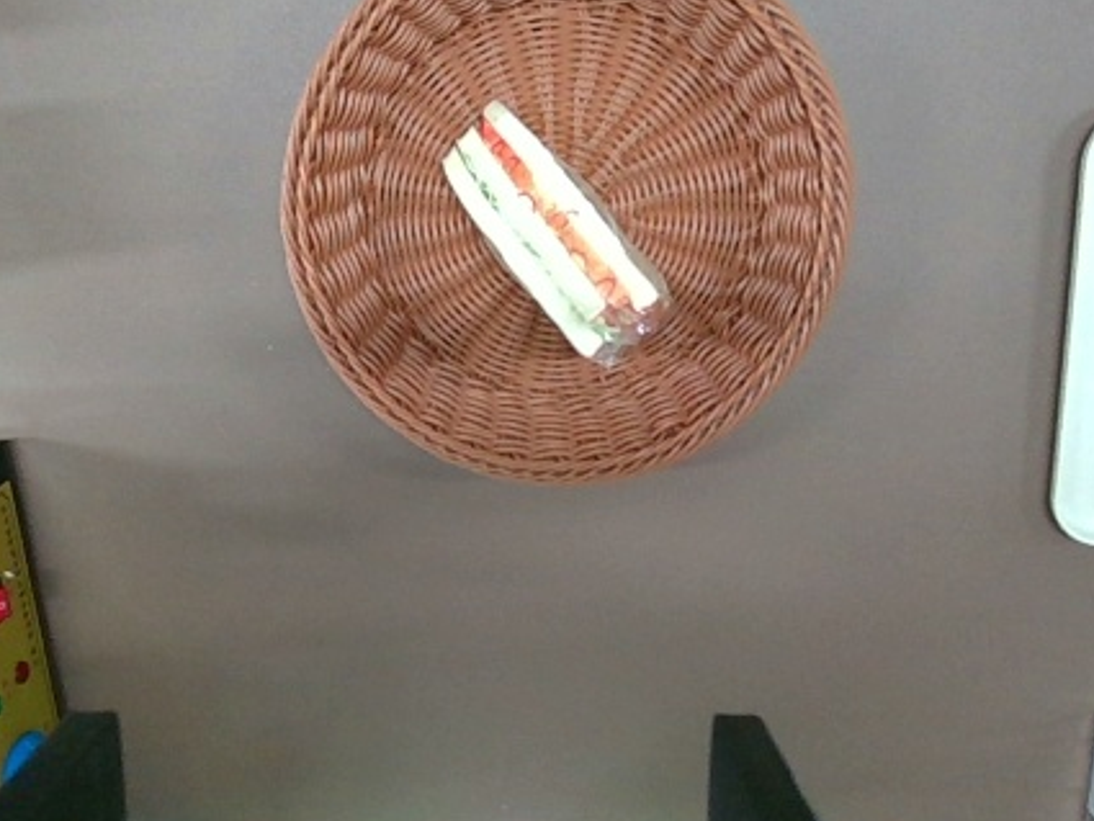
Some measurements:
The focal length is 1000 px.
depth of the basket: 0.573 metres
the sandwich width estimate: 0.052 metres
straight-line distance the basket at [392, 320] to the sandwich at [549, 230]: 0.130 metres
